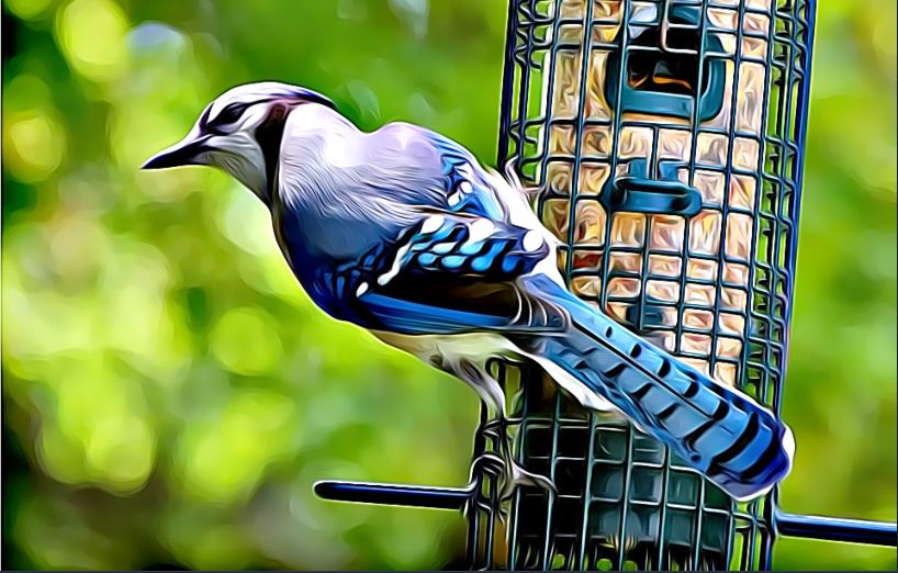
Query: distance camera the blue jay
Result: 0.662 m
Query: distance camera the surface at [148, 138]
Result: 0.811 m
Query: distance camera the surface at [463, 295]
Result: 0.663 m
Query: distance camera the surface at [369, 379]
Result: 0.829 m
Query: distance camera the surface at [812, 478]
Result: 0.818 m
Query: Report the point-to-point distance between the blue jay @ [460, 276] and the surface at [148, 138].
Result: 0.208 m
